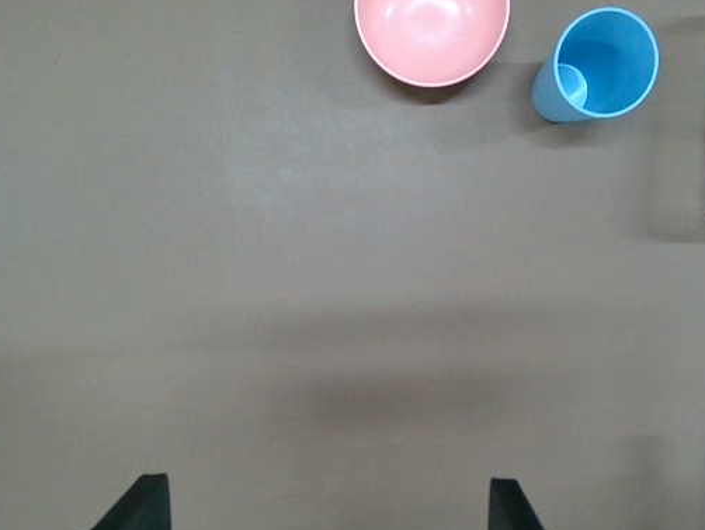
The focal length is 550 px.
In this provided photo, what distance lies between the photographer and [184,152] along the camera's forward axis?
54.6cm

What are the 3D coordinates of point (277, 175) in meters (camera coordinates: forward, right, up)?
(0.545, -0.074, 0.088)

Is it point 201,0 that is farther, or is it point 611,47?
point 201,0

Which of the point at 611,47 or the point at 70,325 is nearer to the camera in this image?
the point at 611,47

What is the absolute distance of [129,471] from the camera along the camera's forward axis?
1.887ft

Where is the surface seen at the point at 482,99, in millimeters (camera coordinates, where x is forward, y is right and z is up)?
(533, 127, 161)

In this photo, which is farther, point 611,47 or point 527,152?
point 527,152

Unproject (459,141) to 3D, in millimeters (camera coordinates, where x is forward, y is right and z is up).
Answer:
(537, 106, 121)

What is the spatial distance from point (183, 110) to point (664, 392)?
0.57 m

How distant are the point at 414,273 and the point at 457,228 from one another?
0.06 m

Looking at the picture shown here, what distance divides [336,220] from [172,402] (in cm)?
25.7

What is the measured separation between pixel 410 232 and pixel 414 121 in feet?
0.35

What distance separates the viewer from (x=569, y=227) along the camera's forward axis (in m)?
0.54

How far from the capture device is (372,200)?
0.54 metres

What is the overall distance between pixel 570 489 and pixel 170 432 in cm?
43.2

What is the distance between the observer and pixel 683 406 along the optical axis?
0.55 meters

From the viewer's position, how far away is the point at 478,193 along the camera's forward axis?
1.773 feet

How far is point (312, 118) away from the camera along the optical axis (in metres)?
0.54

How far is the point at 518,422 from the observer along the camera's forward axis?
21.99 inches

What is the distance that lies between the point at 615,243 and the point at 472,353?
0.18 metres

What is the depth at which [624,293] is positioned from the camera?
544mm
